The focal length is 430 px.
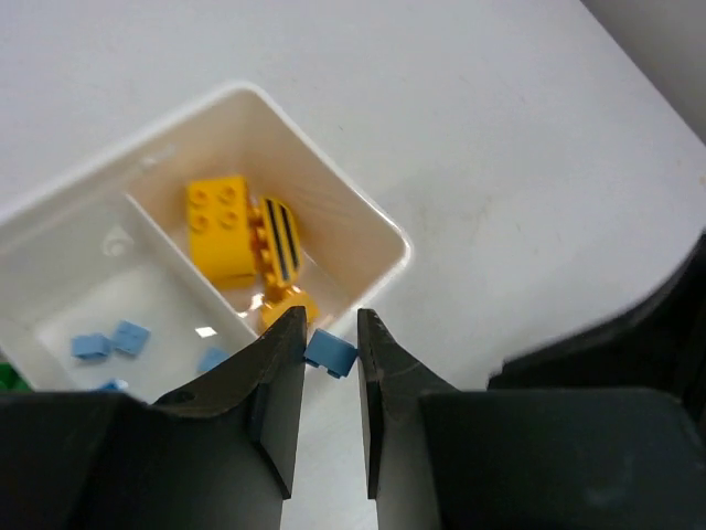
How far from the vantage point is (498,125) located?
40.2 centimetres

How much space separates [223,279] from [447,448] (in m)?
0.235

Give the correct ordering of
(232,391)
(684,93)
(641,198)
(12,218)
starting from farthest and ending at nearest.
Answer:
(684,93) → (641,198) → (12,218) → (232,391)

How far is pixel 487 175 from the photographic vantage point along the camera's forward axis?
37.8cm

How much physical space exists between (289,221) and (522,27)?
369mm

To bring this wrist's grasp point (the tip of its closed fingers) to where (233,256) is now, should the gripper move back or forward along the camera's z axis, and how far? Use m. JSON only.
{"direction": "forward", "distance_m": 0.085}

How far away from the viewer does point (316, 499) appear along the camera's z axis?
261 millimetres

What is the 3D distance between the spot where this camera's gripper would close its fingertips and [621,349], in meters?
0.117

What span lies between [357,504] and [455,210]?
23.0 centimetres

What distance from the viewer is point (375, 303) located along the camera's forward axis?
1.026ft

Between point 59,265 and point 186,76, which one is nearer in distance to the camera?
point 59,265

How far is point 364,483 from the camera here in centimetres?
27.0

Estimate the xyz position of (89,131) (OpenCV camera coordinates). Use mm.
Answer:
(-190, -99, 305)

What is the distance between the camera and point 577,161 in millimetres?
411

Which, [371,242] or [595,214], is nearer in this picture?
[371,242]

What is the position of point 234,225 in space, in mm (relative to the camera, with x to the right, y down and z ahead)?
(-65, -24, 232)

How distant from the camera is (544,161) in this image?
0.400 meters

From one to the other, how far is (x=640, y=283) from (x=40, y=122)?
493 mm

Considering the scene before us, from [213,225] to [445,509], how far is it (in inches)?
8.80

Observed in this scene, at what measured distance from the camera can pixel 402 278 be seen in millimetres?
325

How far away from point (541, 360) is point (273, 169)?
18.6cm

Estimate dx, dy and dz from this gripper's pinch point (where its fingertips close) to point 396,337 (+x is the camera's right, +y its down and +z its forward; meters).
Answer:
(0.035, 0.031, 0.158)

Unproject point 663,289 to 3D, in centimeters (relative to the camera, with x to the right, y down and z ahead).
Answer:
(11.4, 0.7, 15.8)

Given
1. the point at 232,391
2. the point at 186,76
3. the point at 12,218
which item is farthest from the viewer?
the point at 186,76

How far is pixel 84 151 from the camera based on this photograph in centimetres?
29.9

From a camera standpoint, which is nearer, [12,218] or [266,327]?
[12,218]

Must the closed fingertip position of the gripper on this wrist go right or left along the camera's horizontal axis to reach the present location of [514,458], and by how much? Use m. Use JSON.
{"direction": "right", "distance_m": 0.017}
